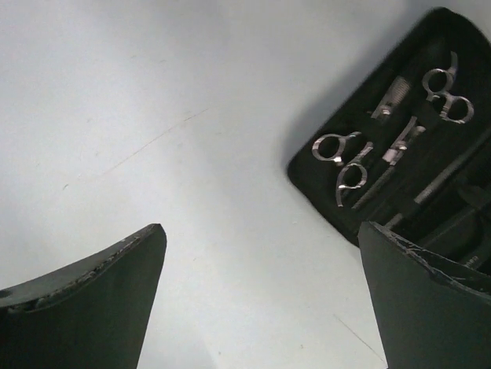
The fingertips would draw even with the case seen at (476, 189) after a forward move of 4.7 in.
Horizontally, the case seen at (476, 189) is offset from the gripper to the right.
